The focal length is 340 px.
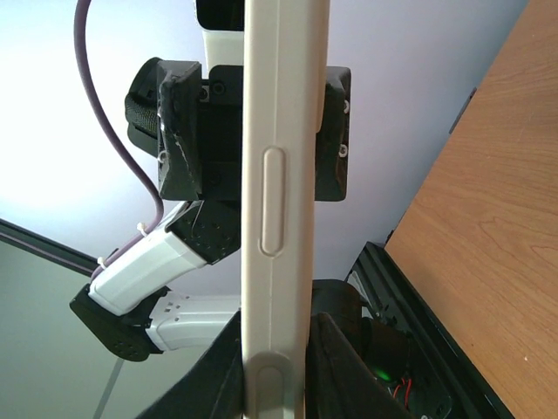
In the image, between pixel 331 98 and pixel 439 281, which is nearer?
pixel 331 98

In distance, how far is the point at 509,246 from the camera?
1.117 feet

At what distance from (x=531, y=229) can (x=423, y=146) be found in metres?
0.353

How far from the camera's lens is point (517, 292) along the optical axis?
0.308 m

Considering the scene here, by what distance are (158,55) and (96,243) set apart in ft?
1.279

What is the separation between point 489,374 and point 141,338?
1.254ft

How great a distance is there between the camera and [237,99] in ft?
0.576

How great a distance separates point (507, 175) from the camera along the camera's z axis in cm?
38.7

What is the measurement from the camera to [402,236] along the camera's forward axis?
569 mm

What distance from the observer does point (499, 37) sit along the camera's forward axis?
593 millimetres

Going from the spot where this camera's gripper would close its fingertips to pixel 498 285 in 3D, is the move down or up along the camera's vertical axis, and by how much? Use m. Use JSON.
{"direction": "down", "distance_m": 0.044}

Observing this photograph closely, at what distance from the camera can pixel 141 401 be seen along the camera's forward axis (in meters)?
0.928

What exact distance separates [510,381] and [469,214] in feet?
0.669

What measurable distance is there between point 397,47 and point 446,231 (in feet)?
1.158

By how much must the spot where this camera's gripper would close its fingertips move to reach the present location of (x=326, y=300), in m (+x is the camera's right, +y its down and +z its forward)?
(0.052, 0.071, 0.285)

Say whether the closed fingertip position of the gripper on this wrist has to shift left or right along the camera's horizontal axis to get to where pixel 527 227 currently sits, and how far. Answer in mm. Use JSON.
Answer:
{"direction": "right", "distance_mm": 241}

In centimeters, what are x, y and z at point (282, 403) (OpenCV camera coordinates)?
(0.1, 4.0, 7.0)

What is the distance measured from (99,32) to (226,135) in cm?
57.5

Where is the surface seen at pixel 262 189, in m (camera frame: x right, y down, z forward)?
(-0.003, -0.003, 0.061)

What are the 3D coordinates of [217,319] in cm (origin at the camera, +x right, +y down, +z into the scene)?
(-7.2, 13.3, 40.3)

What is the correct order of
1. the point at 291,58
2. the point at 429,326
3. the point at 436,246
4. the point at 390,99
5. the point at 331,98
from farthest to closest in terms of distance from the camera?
the point at 390,99
the point at 436,246
the point at 429,326
the point at 331,98
the point at 291,58

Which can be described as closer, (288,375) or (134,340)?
(288,375)

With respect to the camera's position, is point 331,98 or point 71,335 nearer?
point 331,98

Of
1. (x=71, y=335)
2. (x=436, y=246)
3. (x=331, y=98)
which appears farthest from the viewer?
(x=71, y=335)

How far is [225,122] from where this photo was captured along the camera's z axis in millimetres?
179

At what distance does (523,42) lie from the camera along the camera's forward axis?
473 millimetres

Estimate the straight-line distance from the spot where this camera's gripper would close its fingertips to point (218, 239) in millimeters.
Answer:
216
